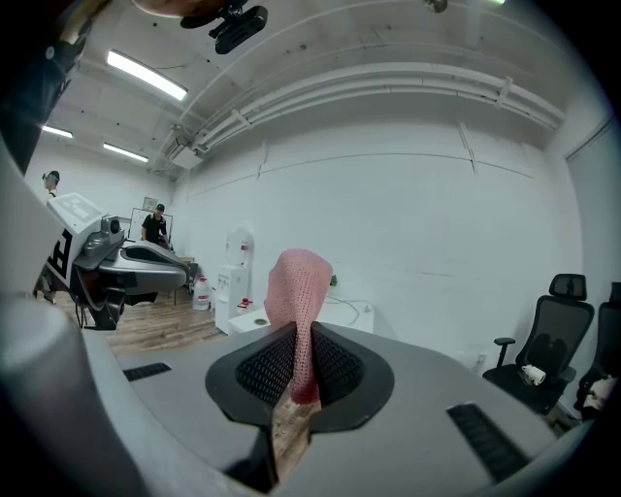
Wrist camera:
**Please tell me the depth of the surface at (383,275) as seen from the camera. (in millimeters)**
1153

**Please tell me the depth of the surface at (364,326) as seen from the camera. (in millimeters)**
713

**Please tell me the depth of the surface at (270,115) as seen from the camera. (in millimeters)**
1453

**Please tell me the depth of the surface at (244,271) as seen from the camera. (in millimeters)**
1728

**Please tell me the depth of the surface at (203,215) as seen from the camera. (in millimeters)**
2521

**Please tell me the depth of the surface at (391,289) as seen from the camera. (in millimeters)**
1111

